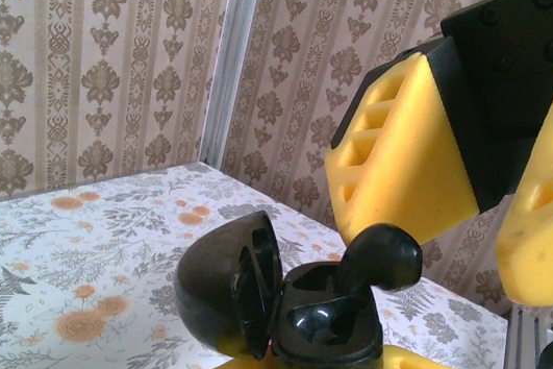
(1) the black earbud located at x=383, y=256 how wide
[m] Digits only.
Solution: 0.017
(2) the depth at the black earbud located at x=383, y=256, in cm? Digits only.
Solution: 8.5
